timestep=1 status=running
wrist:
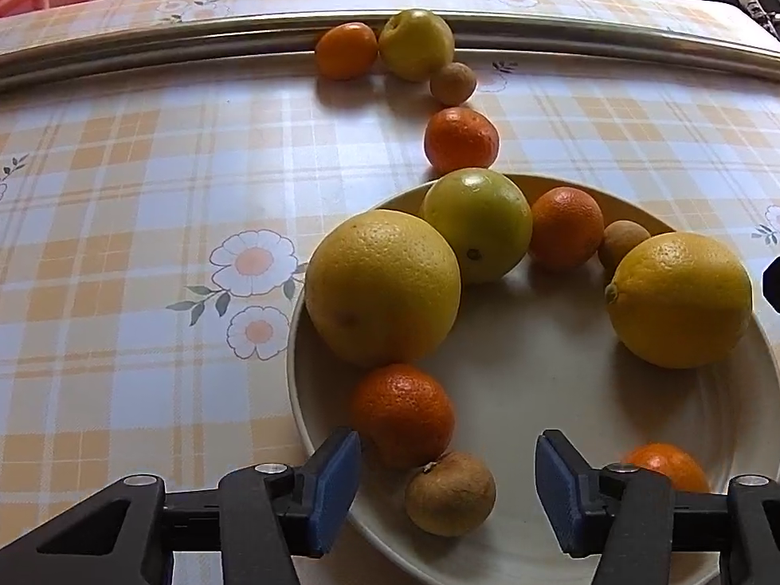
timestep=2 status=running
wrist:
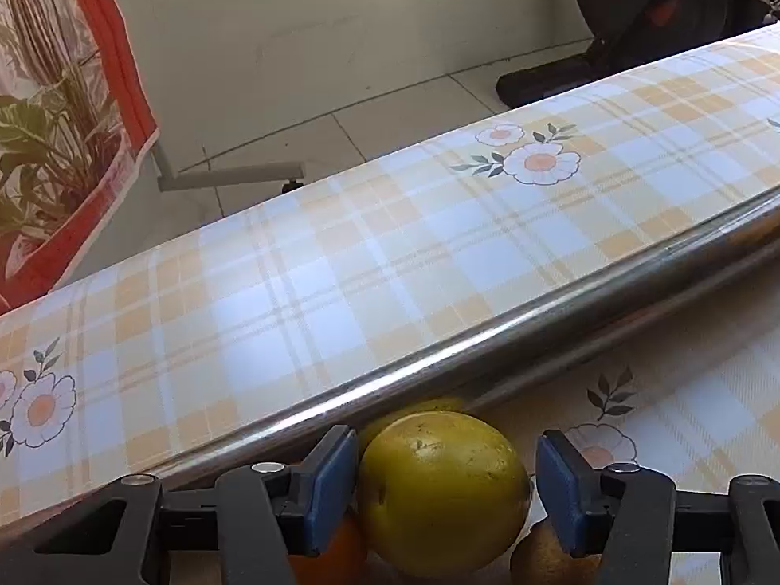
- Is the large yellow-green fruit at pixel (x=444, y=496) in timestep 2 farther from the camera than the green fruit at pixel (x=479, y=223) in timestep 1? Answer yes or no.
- No
